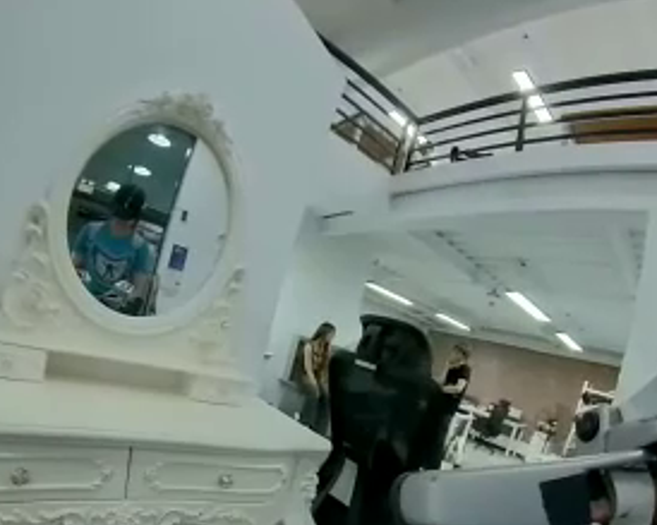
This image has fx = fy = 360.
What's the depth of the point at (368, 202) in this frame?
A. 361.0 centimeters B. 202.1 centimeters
A
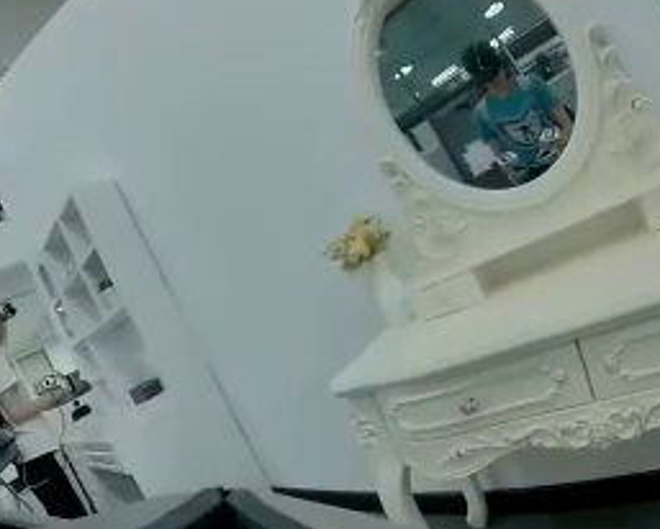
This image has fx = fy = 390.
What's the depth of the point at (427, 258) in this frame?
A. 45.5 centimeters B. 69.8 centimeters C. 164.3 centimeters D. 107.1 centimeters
D
